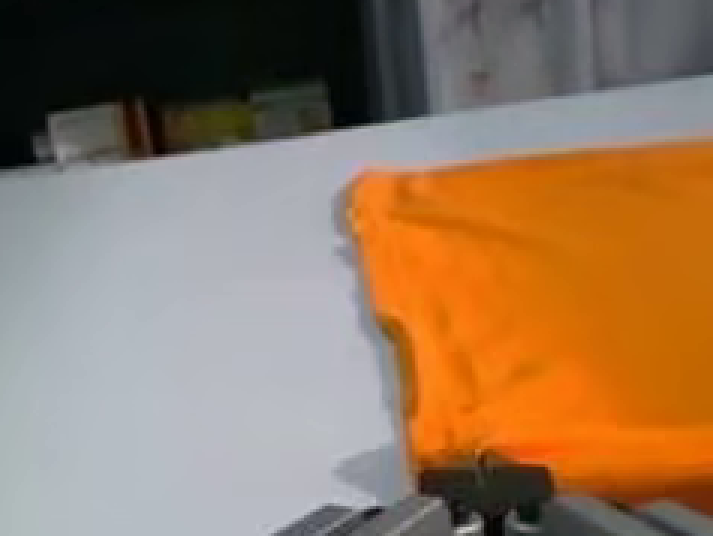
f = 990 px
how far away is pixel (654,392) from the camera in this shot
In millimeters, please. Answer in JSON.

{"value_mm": 365}

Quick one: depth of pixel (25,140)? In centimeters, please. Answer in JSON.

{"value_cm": 196.2}

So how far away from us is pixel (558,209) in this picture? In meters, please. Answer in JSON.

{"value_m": 0.543}

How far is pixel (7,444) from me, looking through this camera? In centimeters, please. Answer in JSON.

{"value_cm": 40.4}

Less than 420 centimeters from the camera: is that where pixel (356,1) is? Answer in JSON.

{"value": true}

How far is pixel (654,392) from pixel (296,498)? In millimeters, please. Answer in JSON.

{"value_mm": 137}

